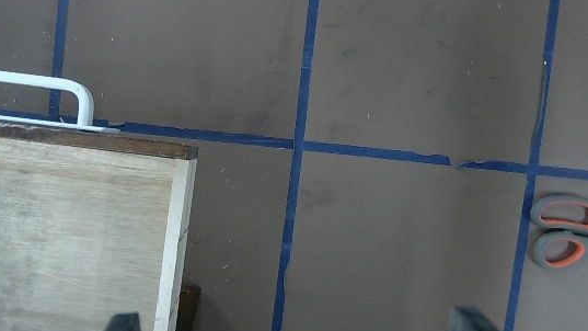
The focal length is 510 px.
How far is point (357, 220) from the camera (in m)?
0.514
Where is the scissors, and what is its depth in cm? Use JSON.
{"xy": [576, 236], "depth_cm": 51.1}
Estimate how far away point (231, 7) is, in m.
0.498
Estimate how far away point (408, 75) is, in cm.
50.4
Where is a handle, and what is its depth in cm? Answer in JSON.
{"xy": [564, 202], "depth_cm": 51.3}
